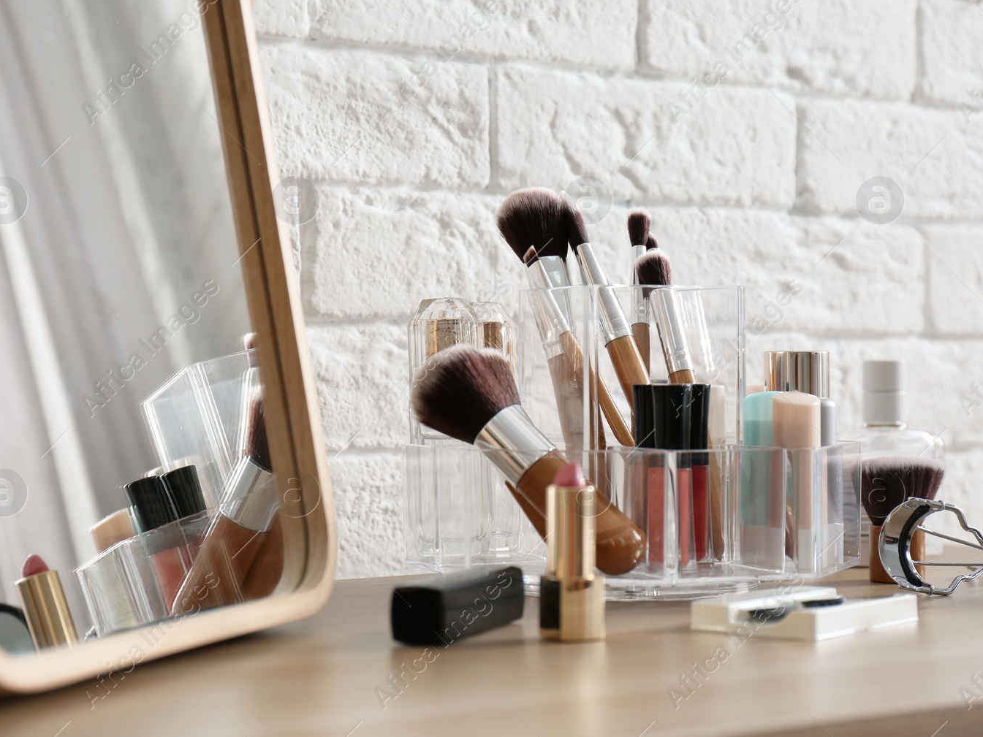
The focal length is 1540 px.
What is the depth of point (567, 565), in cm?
66.2
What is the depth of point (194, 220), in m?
0.74
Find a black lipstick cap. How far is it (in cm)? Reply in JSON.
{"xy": [457, 605], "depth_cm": 66.8}
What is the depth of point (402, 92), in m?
0.93
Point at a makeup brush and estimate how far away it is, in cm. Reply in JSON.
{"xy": [511, 440], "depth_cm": 71.6}
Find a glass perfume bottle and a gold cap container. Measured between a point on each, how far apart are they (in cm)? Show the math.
Glass perfume bottle: at (888, 425), depth ~ 87.4 cm
Gold cap container: at (571, 569), depth ~ 66.3 cm
Gap in the image plane ~ 20.4 cm
Depth gap = 87.4 - 66.3 = 21.1 cm
Distance = sqrt(gap in the image plane**2 + depth gap**2) = sqrt(20.4**2 + 21.1**2) = 29.3 cm
